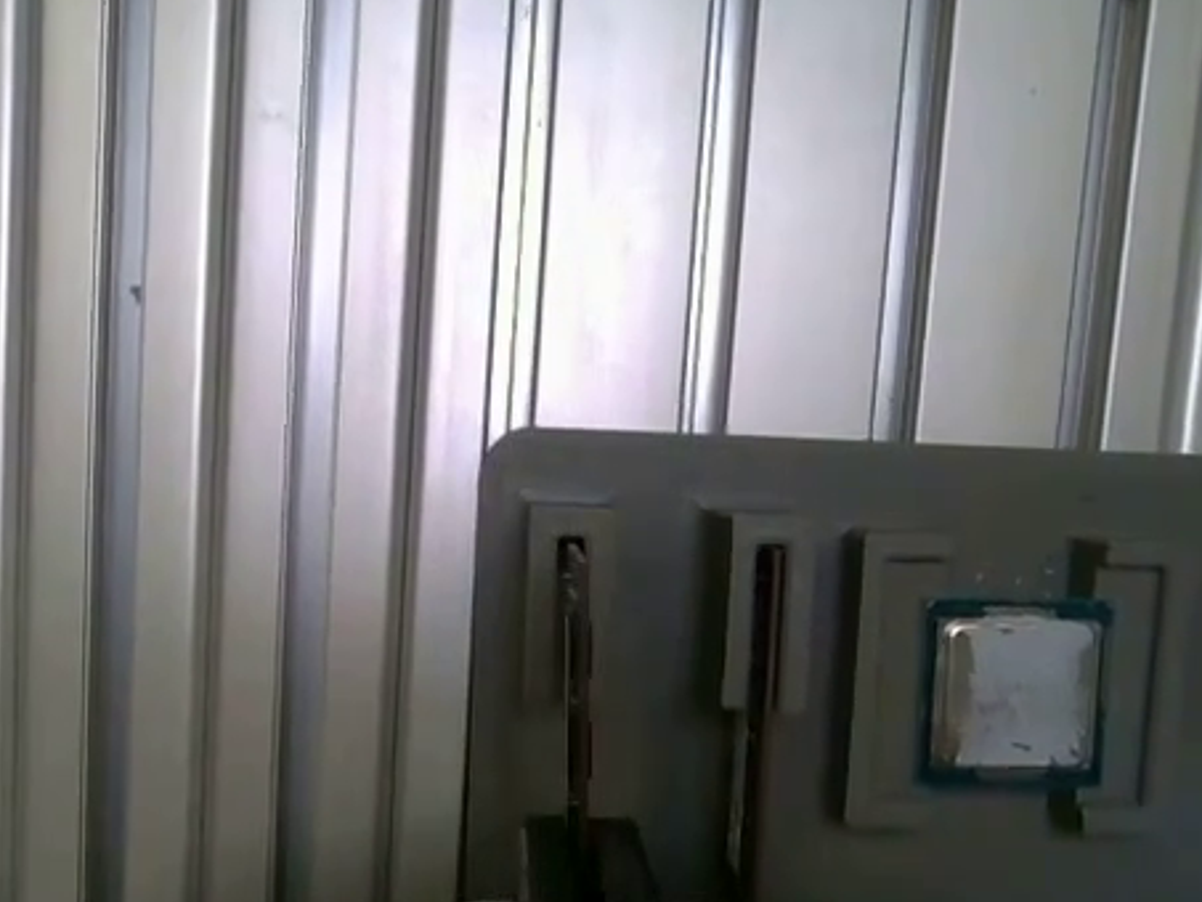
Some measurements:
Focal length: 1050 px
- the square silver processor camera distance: 20 cm
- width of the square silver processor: 3 cm
